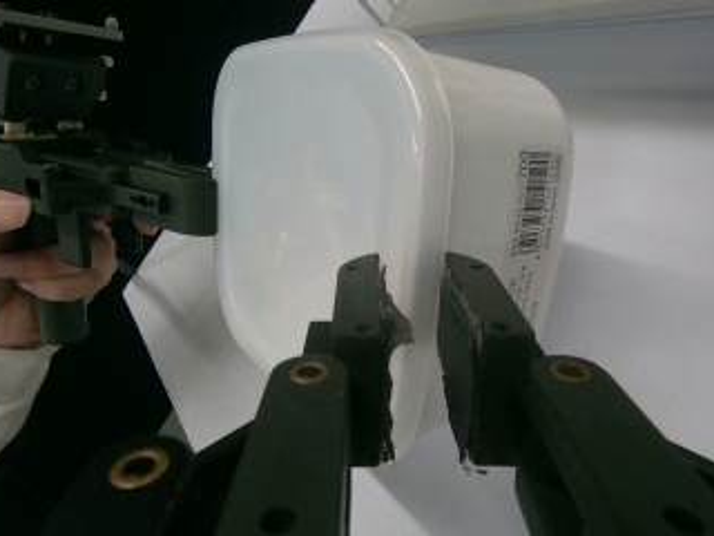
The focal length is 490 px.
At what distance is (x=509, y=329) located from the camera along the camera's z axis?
0.074 m

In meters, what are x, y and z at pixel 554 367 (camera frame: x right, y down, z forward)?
(0.029, 0.015, 0.071)

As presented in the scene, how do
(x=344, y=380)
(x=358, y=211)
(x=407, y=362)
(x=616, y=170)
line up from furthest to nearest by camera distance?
(x=616, y=170)
(x=358, y=211)
(x=407, y=362)
(x=344, y=380)

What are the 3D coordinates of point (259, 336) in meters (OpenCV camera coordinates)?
(-0.038, 0.027, 0.191)

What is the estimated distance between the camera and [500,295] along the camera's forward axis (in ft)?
0.278

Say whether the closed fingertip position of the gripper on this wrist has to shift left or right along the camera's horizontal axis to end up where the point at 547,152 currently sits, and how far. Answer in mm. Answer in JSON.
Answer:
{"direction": "right", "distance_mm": 46}

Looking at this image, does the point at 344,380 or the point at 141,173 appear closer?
the point at 344,380

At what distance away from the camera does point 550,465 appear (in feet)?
0.219

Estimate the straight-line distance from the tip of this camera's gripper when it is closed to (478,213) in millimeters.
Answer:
32

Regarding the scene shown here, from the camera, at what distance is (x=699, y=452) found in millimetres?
134

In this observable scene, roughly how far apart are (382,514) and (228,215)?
137 millimetres

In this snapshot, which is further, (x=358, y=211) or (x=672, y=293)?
(x=672, y=293)

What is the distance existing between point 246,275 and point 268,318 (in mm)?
22

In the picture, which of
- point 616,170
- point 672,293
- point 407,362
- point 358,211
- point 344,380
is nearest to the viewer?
point 344,380

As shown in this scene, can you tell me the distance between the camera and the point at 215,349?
1.111ft

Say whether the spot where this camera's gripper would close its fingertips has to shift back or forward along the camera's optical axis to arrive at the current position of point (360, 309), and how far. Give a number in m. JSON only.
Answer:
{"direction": "back", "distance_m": 0.028}

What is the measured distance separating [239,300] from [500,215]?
114mm

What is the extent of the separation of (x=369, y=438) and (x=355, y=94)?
8.3 cm

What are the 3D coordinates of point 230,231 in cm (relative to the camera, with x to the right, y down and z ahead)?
(-5.2, -1.5, 20.3)

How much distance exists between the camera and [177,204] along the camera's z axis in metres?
0.201

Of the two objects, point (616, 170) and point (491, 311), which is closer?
point (491, 311)

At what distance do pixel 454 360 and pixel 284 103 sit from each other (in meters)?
0.114

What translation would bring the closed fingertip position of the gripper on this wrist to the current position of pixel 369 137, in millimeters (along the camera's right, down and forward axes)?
(-9, -38, 5)

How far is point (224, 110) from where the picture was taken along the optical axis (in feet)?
0.650

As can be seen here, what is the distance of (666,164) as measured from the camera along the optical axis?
0.177m

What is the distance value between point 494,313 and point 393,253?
32 mm

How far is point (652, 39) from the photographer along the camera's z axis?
7.99 inches
